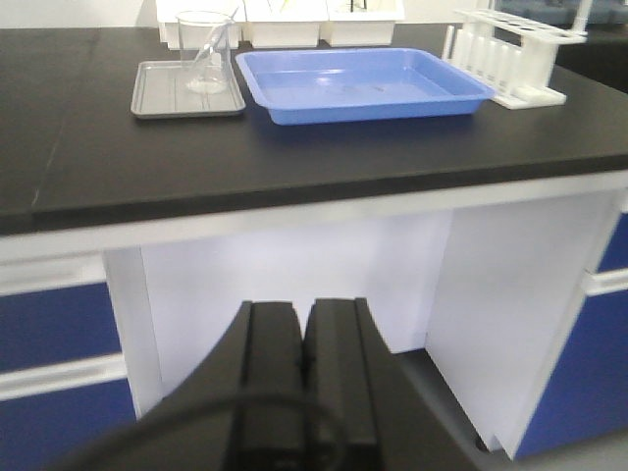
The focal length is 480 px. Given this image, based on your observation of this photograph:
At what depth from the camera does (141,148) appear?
1.758ft

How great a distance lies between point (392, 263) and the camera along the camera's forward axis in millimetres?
1094

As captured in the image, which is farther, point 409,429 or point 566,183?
point 566,183

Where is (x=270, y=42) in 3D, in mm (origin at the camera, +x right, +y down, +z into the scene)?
(-64, -331, 927)

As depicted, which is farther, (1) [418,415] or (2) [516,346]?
(2) [516,346]

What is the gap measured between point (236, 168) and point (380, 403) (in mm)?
438

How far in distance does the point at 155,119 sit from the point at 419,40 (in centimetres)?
66.3

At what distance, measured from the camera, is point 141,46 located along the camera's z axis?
0.903 metres

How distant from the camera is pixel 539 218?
804mm

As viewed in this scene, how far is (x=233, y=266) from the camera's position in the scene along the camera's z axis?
0.970m

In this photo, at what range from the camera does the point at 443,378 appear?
123.1 centimetres

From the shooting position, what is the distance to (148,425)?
0.227ft

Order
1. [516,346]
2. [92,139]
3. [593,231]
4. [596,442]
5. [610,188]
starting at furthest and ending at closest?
[596,442] > [516,346] > [593,231] > [610,188] > [92,139]

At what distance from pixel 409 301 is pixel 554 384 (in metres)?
0.384

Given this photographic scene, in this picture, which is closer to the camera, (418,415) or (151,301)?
(418,415)

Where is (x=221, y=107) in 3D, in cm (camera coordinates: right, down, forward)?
(-10.9, -14.2, 63.8)

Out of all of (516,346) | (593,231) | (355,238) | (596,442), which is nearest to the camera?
(593,231)

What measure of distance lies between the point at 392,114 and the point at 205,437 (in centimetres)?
59.5

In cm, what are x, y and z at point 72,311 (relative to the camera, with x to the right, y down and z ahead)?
(-24.5, 10.2, 51.5)

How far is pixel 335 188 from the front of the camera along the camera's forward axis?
49.4cm

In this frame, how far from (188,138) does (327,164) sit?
168 millimetres

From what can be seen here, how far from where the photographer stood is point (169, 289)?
3.145ft
